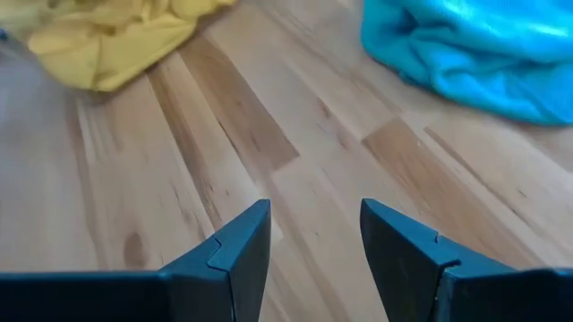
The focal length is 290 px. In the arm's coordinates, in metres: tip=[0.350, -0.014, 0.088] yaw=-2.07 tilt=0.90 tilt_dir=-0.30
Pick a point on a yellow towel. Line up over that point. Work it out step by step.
Yellow towel: at (102, 38)
Going straight down, the gripper lands at: (344, 259)
Error right in the picture ≈ -0.203 m
Error up in the picture ≈ 0.197 m
Picture right, in the arm's axes = (cos(yaw), sin(yaw)) = (cos(-2.07), sin(-2.07)) = (-0.479, -0.878)
Picture up, in the arm's axes = (-sin(yaw), cos(yaw)) = (0.878, -0.479)
Move = error right × picture right + error up × picture up = -0.203 × (-0.479, -0.878) + 0.197 × (0.878, -0.479) = (0.270, 0.084) m
New position = tip + move = (0.350, -0.014) + (0.270, 0.084) = (0.620, 0.070) m
Distance to move = √(0.270² + 0.084²) = 0.283 m
Lined up already (within 0.02 m)? 0.283 ≥ 0.02, so no
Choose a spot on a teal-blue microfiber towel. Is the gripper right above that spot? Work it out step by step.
Teal-blue microfiber towel: at (482, 50)
Going straight down, the gripper lands at: (344, 259)
Error right in the picture ≈ 0.118 m
Error up in the picture ≈ 0.142 m
Picture right, in the arm's axes = (cos(yaw), sin(yaw)) = (cos(-2.07), sin(-2.07)) = (-0.479, -0.878)
Picture up, in the arm's axes = (-sin(yaw), cos(yaw)) = (0.878, -0.479)
Move = error right × picture right + error up × picture up = 0.118 × (-0.479, -0.878) + 0.142 × (0.878, -0.479) = (0.068, -0.172) m
New position = tip + move = (0.350, -0.014) + (0.068, -0.172) = (0.418, -0.186) m
Distance to move = √(0.068² + (-0.172)²) = 0.185 m
Lined up (within 0.02 m)? 0.185 ≥ 0.02, so no
